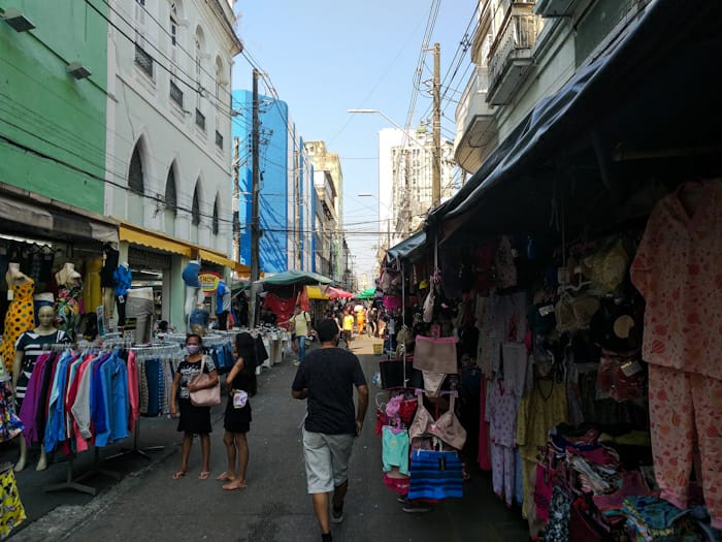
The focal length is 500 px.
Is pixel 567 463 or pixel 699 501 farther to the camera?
pixel 567 463

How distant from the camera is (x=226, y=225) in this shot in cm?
2005

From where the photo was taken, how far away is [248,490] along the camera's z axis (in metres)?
5.48

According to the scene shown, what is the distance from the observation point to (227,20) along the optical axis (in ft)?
63.2

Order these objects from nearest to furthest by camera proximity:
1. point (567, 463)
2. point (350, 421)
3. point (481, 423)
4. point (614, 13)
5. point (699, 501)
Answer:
1. point (699, 501)
2. point (567, 463)
3. point (350, 421)
4. point (481, 423)
5. point (614, 13)

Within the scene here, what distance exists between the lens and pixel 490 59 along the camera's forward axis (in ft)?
43.7

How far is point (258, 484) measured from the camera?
5.69 metres

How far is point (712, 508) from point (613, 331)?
1.05 meters

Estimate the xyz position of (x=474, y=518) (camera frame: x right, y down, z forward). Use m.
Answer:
(1.06, 2.30, 4.69)

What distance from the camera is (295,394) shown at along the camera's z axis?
4516mm

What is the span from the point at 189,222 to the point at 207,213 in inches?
82.0

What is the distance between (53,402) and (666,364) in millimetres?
5268

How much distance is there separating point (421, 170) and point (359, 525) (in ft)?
159

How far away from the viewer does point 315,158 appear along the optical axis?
7456 centimetres

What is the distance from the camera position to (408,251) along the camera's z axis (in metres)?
6.63

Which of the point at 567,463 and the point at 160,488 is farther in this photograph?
the point at 160,488

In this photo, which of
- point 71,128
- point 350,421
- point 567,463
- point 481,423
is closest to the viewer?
point 567,463

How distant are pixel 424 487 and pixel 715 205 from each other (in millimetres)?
3128

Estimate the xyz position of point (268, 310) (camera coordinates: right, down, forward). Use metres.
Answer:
(-3.56, 1.51, 19.44)

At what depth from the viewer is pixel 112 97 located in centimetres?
1120

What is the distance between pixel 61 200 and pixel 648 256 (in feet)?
32.8

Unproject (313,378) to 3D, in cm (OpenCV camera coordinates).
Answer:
(-42, 93, 436)

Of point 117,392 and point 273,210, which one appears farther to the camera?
point 273,210
